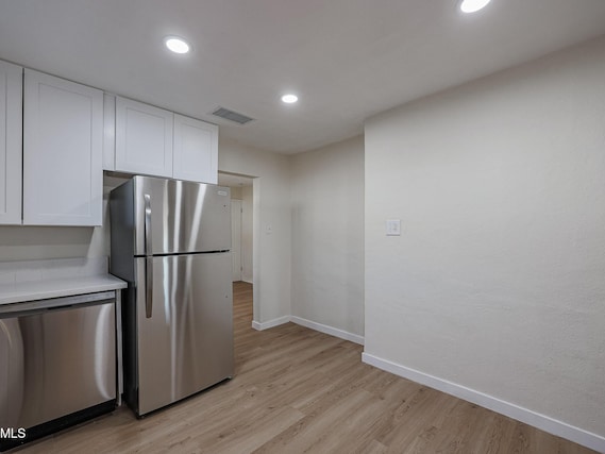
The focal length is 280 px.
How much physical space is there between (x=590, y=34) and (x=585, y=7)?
31 centimetres

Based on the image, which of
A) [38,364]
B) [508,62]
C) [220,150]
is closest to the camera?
[38,364]

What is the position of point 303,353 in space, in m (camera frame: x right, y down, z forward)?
(0.00, 1.38, 3.01)

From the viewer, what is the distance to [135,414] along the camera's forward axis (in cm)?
193

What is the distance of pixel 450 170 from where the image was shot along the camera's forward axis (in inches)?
90.5

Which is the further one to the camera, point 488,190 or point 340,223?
point 340,223

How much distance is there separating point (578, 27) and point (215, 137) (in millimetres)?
2753

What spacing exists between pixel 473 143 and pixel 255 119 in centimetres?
193

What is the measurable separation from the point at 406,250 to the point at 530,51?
1586mm

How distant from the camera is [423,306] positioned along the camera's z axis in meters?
2.43

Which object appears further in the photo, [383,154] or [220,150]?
[220,150]

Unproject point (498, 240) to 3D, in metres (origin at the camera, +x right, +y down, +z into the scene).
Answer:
(1.41, 0.10, 2.08)

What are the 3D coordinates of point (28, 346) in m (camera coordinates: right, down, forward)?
(-1.66, 0.72, 1.59)

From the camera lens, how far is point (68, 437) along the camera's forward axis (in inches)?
66.5

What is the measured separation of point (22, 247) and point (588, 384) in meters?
3.98

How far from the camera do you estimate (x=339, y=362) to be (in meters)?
2.83

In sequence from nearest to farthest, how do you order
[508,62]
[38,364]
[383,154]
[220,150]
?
[38,364]
[508,62]
[383,154]
[220,150]

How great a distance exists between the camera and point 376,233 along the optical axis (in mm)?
2723

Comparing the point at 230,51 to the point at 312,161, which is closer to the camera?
the point at 230,51

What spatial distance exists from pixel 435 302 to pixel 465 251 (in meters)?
0.49

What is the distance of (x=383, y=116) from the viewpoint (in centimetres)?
268

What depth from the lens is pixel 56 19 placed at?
1.42 meters

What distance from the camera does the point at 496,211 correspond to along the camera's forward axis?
209cm
